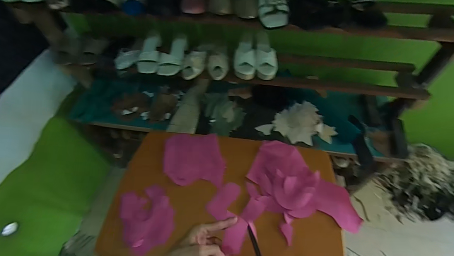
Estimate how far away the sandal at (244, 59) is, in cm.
92.4
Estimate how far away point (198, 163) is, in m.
0.856
